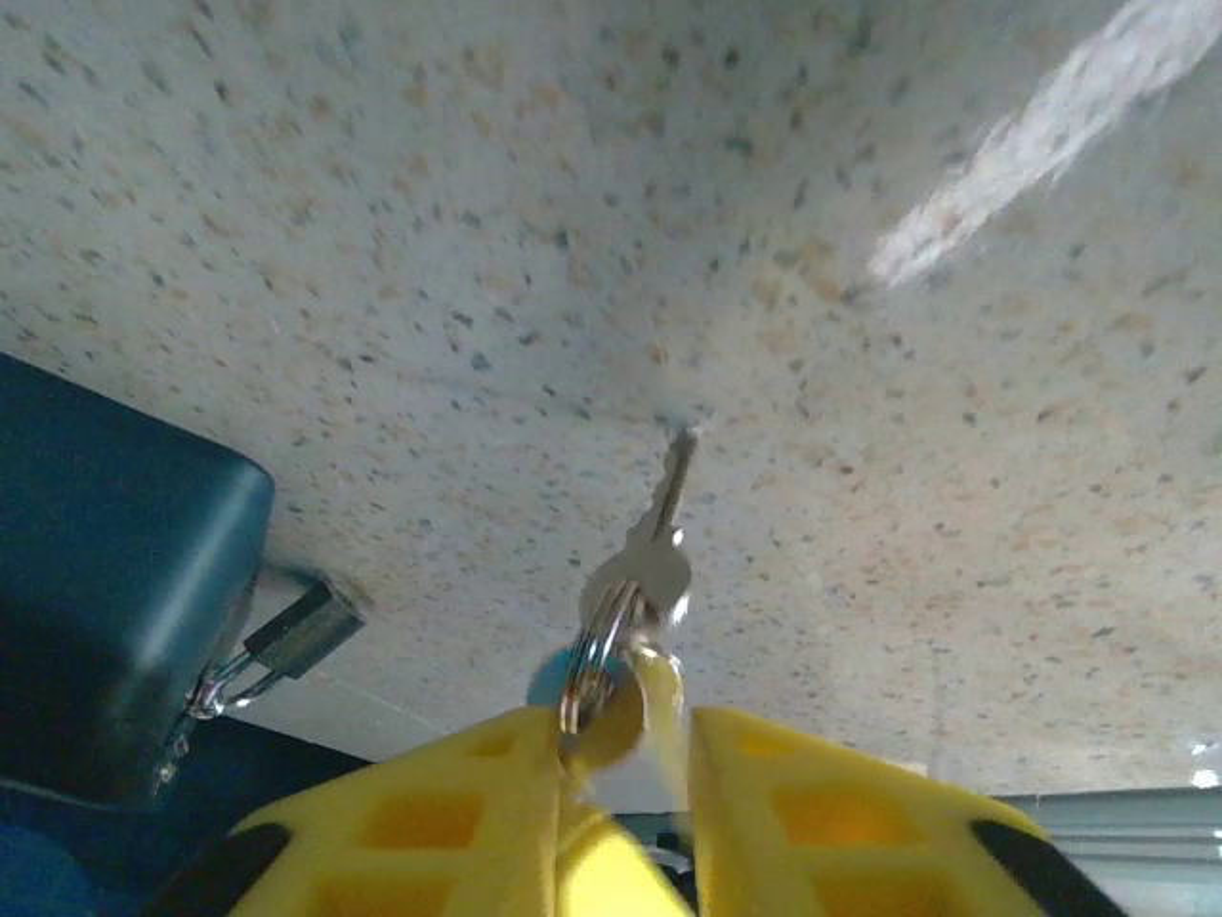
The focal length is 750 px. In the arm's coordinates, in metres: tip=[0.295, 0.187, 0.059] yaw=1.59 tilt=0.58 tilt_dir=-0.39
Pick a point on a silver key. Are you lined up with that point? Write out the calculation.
Silver key: at (659, 539)
Spot straight below the gripper: (701, 428)
Offset right in the picture ≈ -0.002 m
Offset up in the picture ≈ 0.006 m (measured parallel to the ground, though from here the point appears below the landing spot)
Picture right, in the arm's axes = (cos(yaw), sin(yaw)) = (cos(1.59), sin(1.59)) = (-0.019, 1.000)
Picture up, in the arm's axes = (-sin(yaw), cos(yaw)) = (-1.000, -0.019)
Move = offset right · picture right + offset up · picture up = -0.002 · (-0.019, 1.000) + 0.006 · (-1.000, -0.019) = (-0.006, -0.002) m
New position = tip + move = (0.295, 0.187) + (-0.006, -0.002) = (0.289, 0.185) m
Distance to move = √((-0.006)² + (-0.002)²) = 0.006 m
Lined up (within 0.02 m)? 0.006 < 0.02, so yes
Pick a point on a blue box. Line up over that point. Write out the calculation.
Blue box: at (115, 554)
Spot straight below the gripper: (701, 428)
Offset right in the picture ≈ -0.111 m
Offset up in the picture ≈ -0.036 m
Picture right, in the arm's axes = (cos(yaw), sin(yaw)) = (cos(1.59), sin(1.59)) = (-0.019, 1.000)
Picture up, in the arm's axes = (-sin(yaw), cos(yaw)) = (-1.000, -0.019)
Move = offset right · picture right + offset up · picture up = -0.111 · (-0.019, 1.000) + (-0.036) · (-1.000, -0.019) = (0.038, -0.110) m
New position = tip + move = (0.295, 0.187) + (0.038, -0.110) = (0.333, 0.077) m
Distance to move = √(0.038² + (-0.110)²) = 0.116 m
Lined up to begin with (within 0.02 m)? 0.116 ≥ 0.02, so no
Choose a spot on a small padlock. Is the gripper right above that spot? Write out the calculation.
Small padlock: at (296, 631)
Spot straight below the gripper: (701, 428)
Offset right in the picture ≈ -0.108 m
Offset up in the picture ≈ -0.111 m
Picture right, in the arm's axes = (cos(yaw), sin(yaw)) = (cos(1.59), sin(1.59)) = (-0.019, 1.000)
Picture up, in the arm's axes = (-sin(yaw), cos(yaw)) = (-1.000, -0.019)
Move = offset right · picture right + offset up · picture up = -0.108 · (-0.019, 1.000) + (-0.111) · (-1.000, -0.019) = (0.113, -0.106) m
New position = tip + move = (0.295, 0.187) + (0.113, -0.106) = (0.408, 0.081) m
Distance to move = √(0.113² + (-0.106)²) = 0.155 m
Lined up (within 0.02 m)? 0.155 ≥ 0.02, so no
